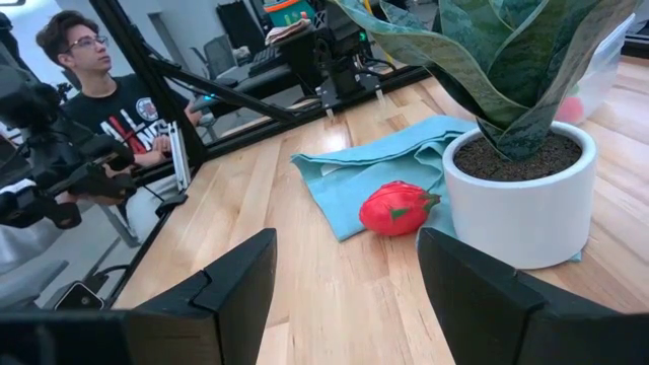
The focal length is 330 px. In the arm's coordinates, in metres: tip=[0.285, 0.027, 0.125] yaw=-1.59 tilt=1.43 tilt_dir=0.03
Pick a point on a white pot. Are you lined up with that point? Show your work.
White pot: at (517, 204)
Going straight down, the gripper lands: below the image
Error right in the image ~ 0.093 m
Error up in the image ~ 0.089 m
Image right, in the arm's axes = (cos(yaw), sin(yaw)) = (cos(-1.59), sin(-1.59)) = (-0.019, -1.000)
Image up, in the arm's axes = (-sin(yaw), cos(yaw)) = (1.000, -0.019)
Move = error right * image right + error up * image up = 0.093 * (-0.019, -1.000) + 0.089 * (1.000, -0.019) = (0.087, -0.095) m
New position = tip + move = (0.285, 0.027) + (0.087, -0.095) = (0.372, -0.068) m
Distance to move = sqrt(0.087**2 + (-0.095)**2) = 0.129 m
Lined up (within 0.02 m)? 0.129 >= 0.02, so no
